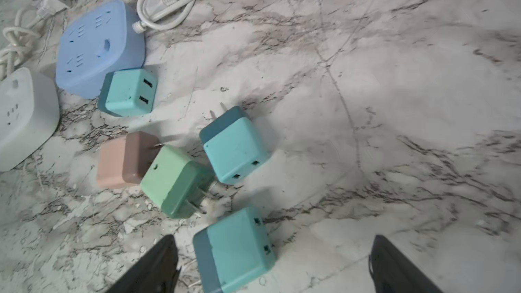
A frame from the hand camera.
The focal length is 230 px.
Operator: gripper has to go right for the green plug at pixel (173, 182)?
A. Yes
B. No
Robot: B. No
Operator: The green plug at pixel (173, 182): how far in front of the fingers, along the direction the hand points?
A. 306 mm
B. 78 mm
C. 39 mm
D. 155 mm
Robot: B. 78 mm
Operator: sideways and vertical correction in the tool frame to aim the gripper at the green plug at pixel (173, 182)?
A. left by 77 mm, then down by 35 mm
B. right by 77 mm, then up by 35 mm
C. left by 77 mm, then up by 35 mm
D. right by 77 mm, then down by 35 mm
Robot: A. left by 77 mm, then down by 35 mm
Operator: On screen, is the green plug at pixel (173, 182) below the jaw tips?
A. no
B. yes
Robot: A. no
